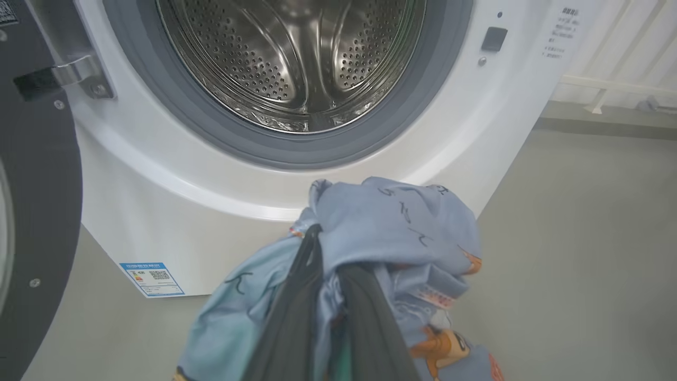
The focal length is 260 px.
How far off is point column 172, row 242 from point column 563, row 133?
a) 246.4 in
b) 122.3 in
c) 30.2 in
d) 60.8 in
d)
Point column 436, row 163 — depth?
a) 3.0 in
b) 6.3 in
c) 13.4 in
c)
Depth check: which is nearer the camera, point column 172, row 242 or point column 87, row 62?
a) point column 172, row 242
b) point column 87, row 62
b)
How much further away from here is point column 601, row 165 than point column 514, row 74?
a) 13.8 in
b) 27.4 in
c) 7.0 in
b)
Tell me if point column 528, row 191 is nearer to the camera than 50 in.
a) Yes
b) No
a)
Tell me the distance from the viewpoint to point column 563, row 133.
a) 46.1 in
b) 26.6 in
a)
